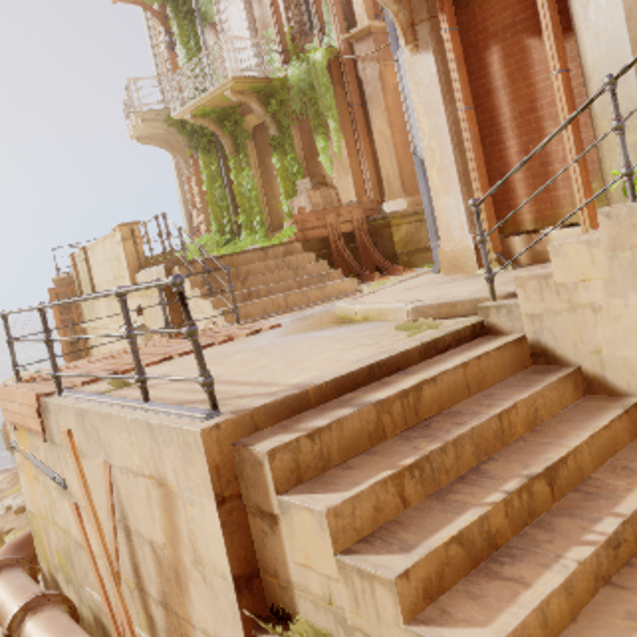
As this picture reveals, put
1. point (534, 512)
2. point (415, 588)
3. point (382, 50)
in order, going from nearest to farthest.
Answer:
point (415, 588) < point (534, 512) < point (382, 50)

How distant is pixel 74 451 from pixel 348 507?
2.43m

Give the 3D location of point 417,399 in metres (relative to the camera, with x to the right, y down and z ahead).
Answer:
(0.75, 0.59, 4.83)

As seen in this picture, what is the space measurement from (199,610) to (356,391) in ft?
6.33

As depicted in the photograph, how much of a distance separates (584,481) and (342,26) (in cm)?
1365

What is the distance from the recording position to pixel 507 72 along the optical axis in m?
8.16

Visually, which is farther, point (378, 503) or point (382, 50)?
point (382, 50)

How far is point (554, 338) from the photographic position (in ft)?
18.2

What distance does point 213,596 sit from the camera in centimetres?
458

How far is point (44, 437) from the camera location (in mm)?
7101

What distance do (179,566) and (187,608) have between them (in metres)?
0.33

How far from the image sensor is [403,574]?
3344 millimetres

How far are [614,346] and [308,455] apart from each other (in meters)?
2.72

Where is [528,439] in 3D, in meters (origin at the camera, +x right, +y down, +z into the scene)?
(1.55, 0.87, 4.73)

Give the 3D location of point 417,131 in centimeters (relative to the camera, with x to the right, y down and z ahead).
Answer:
(150, -283, 932)

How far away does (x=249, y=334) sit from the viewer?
338 inches

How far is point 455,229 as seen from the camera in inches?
358

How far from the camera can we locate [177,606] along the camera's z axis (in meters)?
5.15

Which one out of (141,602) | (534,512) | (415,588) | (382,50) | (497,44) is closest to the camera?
(415,588)

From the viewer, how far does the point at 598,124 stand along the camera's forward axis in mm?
6951

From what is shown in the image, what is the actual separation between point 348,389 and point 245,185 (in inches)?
613

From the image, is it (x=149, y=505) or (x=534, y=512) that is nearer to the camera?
(x=534, y=512)
